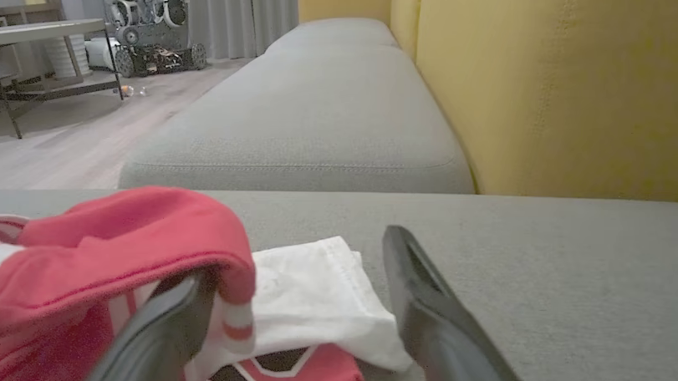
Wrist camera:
How much distance separates the camera from pixel x=627, y=123?
49.2 centimetres
Checking: how far is pixel x=422, y=201 from my camera right now?
41.8 centimetres
Pixel x=63, y=17: less than 180 centimetres from camera? True or false?
False
I'd like to know which is nearer the camera: pixel x=604, y=307 or pixel x=95, y=100.
Pixel x=604, y=307
Depth reading at pixel x=507, y=96?
56.0 centimetres
What's the range from the camera to pixel x=544, y=183?
54.1 centimetres
Not the pixel distance, the real one: how far is pixel x=422, y=201 from pixel x=507, y=96?
23.7 centimetres
